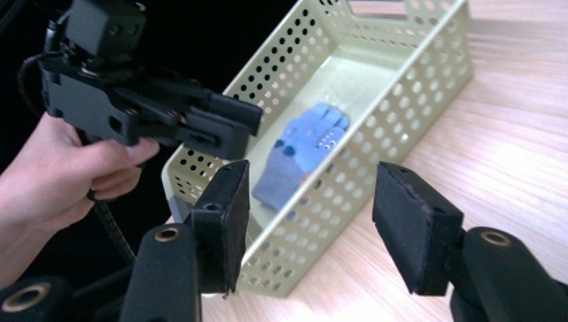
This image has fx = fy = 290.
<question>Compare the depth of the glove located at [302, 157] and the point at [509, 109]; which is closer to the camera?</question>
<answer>Pretty sure it's the point at [509, 109].</answer>
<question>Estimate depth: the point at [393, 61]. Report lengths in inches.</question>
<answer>Approximately 12.7 in.</answer>
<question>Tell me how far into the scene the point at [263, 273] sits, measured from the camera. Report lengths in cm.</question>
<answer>Roughly 22.7 cm from the viewpoint.</answer>
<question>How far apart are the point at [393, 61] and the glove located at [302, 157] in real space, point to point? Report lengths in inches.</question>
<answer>Looks like 5.9 in.</answer>
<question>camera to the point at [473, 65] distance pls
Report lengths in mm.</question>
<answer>That's 260 mm.</answer>
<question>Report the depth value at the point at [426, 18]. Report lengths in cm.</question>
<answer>About 24.8 cm from the camera.</answer>
